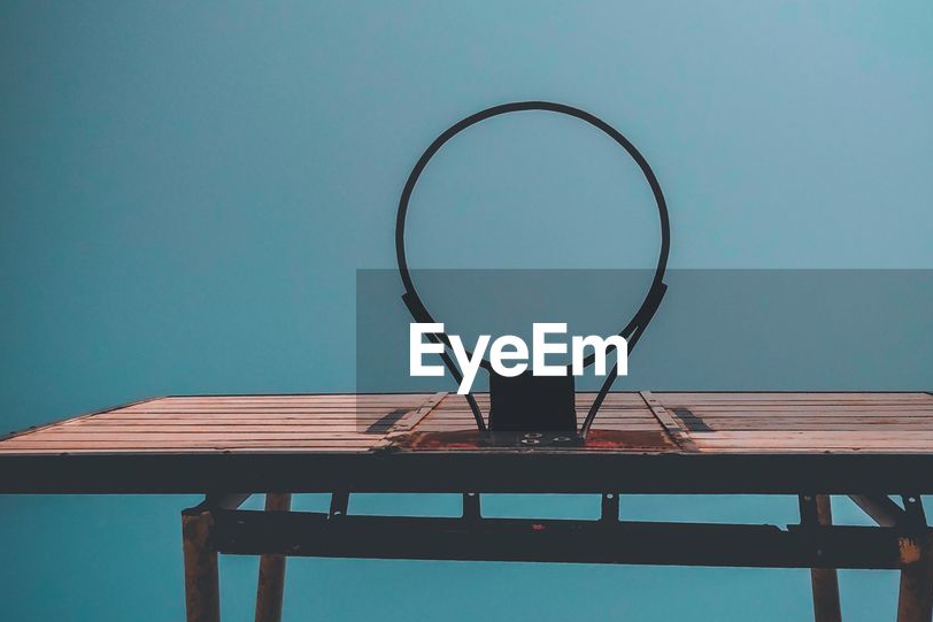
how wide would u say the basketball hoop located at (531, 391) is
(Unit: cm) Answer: 44 centimeters
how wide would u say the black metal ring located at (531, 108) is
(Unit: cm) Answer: 47 centimeters
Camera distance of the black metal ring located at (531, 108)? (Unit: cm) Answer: 288 centimeters
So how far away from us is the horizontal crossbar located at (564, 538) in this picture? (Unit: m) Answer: 2.57 meters
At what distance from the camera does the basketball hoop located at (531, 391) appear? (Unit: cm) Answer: 269 centimeters
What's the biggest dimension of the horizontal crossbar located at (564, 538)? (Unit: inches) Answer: 46 inches
